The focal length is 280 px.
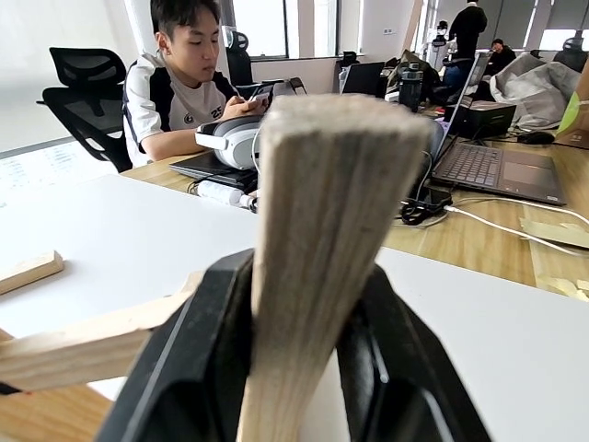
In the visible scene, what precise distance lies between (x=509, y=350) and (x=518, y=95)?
4.271ft

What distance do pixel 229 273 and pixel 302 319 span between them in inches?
0.83

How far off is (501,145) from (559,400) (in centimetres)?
89.3

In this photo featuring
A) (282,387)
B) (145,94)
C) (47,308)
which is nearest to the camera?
(282,387)

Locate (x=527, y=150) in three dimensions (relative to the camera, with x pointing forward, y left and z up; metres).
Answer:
(0.810, -0.678, 0.253)

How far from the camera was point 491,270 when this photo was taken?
0.373 metres

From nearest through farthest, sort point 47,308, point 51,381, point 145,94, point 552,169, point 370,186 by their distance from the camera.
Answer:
1. point 370,186
2. point 51,381
3. point 47,308
4. point 552,169
5. point 145,94

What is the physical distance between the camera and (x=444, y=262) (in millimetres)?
391

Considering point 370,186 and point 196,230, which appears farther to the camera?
point 196,230

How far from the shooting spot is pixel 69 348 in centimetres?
11.8

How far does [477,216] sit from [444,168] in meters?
0.211

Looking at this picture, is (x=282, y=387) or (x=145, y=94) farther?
(x=145, y=94)

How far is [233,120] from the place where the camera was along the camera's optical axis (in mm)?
626

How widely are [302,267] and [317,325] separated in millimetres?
17

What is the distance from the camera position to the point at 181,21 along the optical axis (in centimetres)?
84.4

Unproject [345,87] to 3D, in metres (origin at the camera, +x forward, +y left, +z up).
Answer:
(0.843, -0.153, 0.451)

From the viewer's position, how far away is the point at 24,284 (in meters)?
0.363

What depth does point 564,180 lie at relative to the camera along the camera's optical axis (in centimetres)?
61.2

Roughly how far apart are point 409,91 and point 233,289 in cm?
116.7

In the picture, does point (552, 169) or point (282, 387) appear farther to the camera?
point (552, 169)

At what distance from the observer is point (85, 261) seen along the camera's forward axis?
410 millimetres

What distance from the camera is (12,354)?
0.404ft

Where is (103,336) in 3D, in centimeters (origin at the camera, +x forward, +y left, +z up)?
(11.4, 7.8, -4.0)
